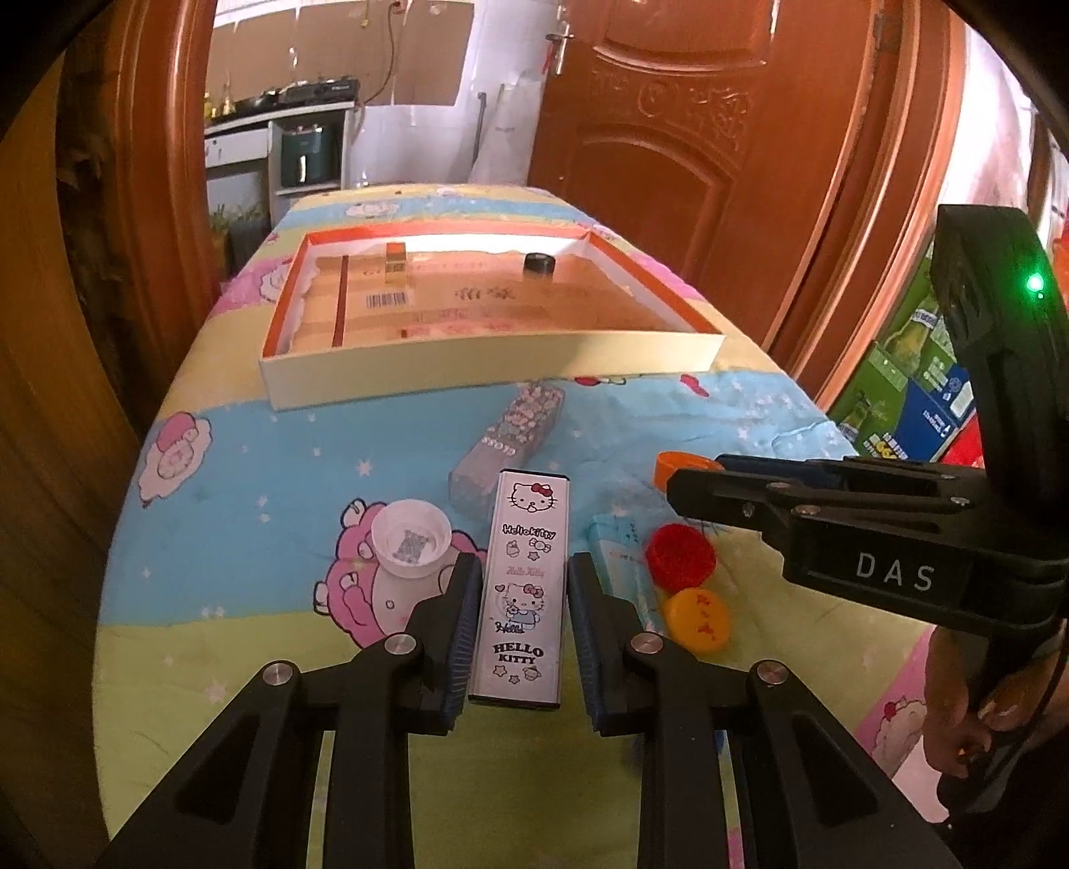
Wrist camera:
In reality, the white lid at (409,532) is 30 millimeters wide.
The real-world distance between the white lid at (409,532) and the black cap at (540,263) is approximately 300 millimeters.
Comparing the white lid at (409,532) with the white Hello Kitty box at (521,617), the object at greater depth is the white lid.
